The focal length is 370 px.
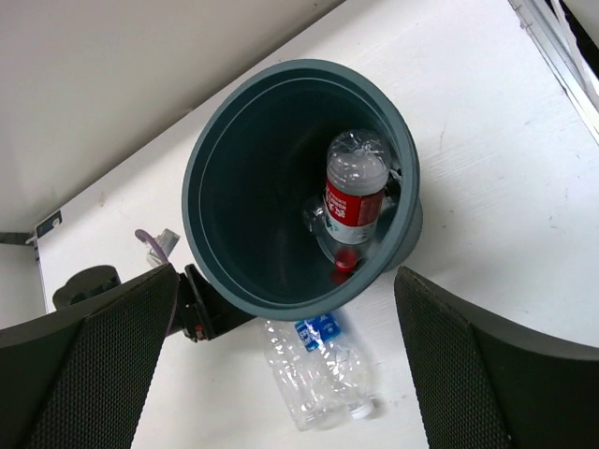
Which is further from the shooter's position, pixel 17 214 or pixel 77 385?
pixel 17 214

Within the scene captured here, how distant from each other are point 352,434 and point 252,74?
2.016ft

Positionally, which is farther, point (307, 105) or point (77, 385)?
point (307, 105)

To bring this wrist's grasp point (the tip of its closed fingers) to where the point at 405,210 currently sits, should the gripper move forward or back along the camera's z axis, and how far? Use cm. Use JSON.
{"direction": "forward", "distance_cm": 11.9}

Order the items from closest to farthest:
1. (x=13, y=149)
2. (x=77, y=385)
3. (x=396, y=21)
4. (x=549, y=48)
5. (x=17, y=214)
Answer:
(x=77, y=385) < (x=549, y=48) < (x=396, y=21) < (x=13, y=149) < (x=17, y=214)

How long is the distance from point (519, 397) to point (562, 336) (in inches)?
17.80

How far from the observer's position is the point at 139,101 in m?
0.670

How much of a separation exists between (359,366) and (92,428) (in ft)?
1.565

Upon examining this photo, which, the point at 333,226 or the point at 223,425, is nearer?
the point at 333,226

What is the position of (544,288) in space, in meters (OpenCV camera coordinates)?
(0.291, 0.070, 0.431)

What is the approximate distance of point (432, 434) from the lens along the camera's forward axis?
107mm

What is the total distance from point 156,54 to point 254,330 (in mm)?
477

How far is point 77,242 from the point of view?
2.788 feet

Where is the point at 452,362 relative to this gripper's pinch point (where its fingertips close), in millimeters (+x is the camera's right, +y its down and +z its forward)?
(45, 17, -57)

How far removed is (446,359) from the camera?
0.097 metres

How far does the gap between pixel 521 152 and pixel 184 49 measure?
52.6cm

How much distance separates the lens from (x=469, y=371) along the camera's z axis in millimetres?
84

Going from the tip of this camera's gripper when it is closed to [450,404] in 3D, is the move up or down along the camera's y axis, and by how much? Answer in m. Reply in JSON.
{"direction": "down", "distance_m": 0.029}

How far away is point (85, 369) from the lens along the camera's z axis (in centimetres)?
8.7

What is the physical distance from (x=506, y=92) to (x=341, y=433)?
52.1 centimetres

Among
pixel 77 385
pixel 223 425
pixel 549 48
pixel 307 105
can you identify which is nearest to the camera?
pixel 77 385

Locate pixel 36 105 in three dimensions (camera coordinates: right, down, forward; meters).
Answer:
(-0.437, -0.207, 0.601)

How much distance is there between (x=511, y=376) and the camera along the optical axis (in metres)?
0.067

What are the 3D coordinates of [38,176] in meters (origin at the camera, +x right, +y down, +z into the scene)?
(-0.555, -0.114, 0.771)

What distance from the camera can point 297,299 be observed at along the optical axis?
336 mm

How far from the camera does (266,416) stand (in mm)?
585

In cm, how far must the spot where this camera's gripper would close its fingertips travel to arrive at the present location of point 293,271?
29.0
